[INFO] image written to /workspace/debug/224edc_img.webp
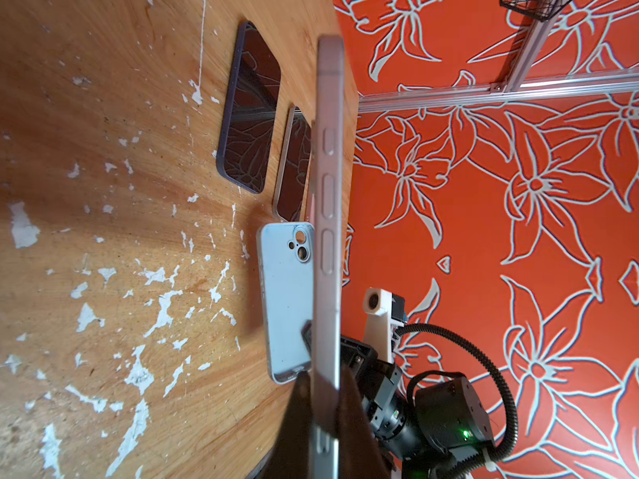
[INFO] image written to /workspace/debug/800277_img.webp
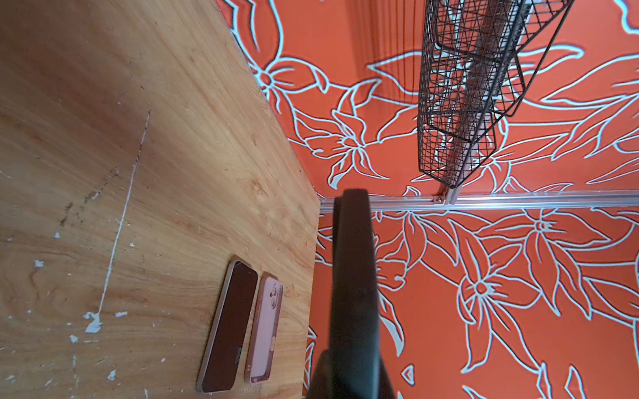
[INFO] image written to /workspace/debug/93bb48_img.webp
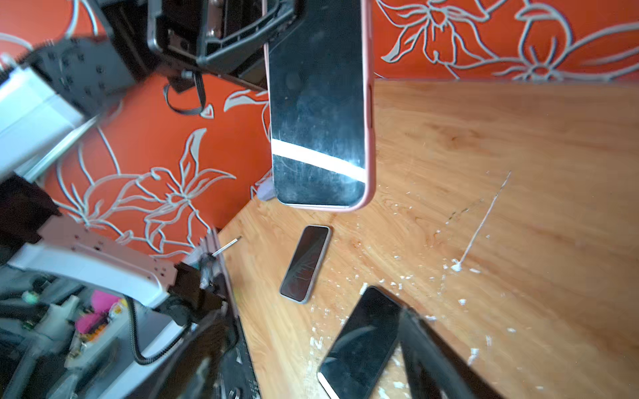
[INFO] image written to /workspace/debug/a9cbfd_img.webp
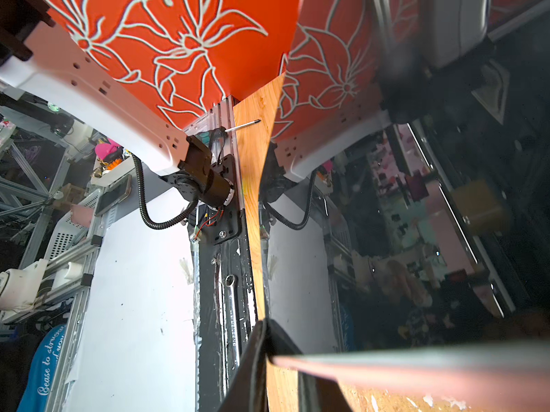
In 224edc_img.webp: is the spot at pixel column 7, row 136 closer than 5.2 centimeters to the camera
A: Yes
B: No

B

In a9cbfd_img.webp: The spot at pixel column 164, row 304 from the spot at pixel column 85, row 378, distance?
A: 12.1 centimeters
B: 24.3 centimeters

B

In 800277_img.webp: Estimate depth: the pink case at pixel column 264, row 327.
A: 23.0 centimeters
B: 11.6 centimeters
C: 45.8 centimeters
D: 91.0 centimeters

C

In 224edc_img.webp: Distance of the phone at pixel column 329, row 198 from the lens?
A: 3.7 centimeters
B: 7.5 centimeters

B

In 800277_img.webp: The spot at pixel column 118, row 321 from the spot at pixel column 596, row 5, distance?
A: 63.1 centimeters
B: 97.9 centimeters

A

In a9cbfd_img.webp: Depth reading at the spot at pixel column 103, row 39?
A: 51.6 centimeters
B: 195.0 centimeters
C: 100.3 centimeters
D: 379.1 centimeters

A

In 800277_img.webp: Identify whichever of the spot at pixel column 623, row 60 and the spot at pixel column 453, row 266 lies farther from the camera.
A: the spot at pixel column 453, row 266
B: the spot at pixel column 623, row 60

A

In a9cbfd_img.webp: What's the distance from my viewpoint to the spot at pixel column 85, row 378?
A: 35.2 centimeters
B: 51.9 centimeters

B

